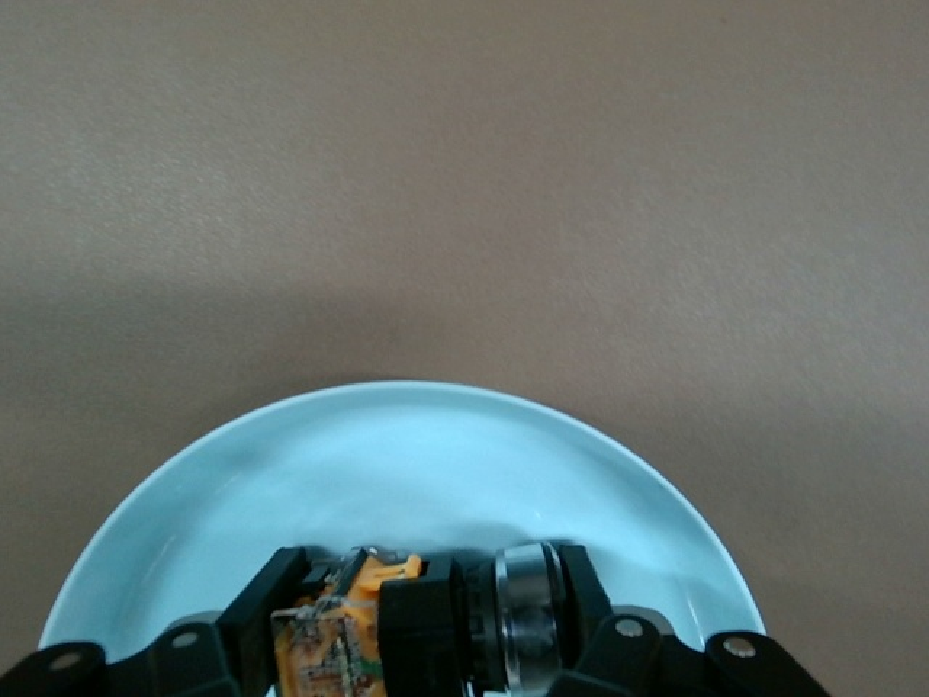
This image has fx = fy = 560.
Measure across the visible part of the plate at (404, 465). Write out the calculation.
Physical size ~ 14.4 cm
Edge pixels: (104, 524), (696, 511)
Size in pixels = sqrt((696 - 104)**2 + (524 - 511)**2) = 592 px
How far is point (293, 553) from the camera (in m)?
0.150
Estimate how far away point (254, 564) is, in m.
0.154
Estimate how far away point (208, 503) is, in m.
0.150
